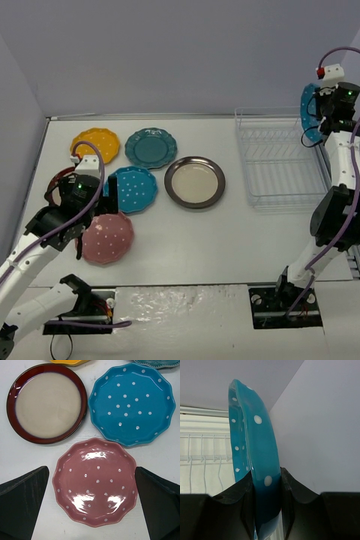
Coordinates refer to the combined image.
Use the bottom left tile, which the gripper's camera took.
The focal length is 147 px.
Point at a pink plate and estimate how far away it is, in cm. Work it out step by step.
Position in the image: (95, 482)
Opposite edges: (87, 440), (104, 525)
Span in the image = sqrt((104 - 87)**2 + (525 - 440)**2) = 87 px
True span ~ 19.2 cm
Distance from the camera = focal length * true span / span in the image = 147 * 19.2 / 87 = 32.4 cm
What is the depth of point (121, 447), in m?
0.33
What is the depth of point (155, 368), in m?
0.34
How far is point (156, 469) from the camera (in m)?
0.34
